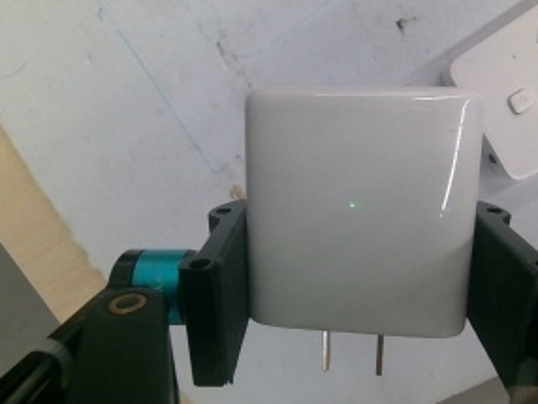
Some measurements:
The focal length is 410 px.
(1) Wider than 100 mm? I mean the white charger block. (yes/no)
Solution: no
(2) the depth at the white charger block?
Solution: approximately 88 mm
